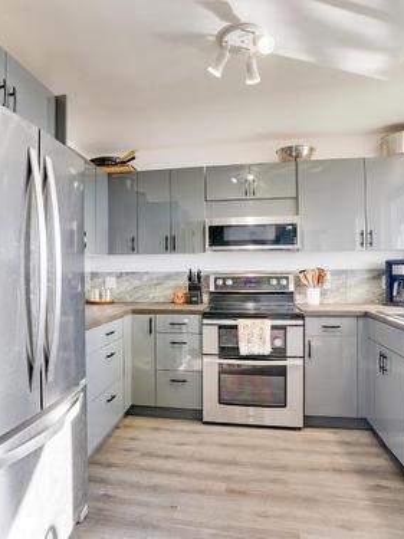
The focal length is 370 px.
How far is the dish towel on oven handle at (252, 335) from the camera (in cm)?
280.7
